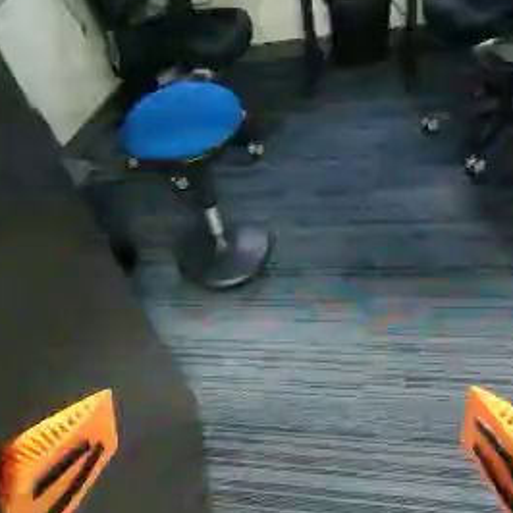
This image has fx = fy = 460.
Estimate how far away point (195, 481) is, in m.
0.942
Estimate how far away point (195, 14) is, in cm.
188.8
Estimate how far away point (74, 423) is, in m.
0.157
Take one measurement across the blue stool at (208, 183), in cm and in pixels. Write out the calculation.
True size ≈ 59.7 cm
Edges: (163, 87), (253, 279)
Apparent size = √((253 − 163)² + (279 − 87)²) = 212 px
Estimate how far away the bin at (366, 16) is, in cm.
241.9
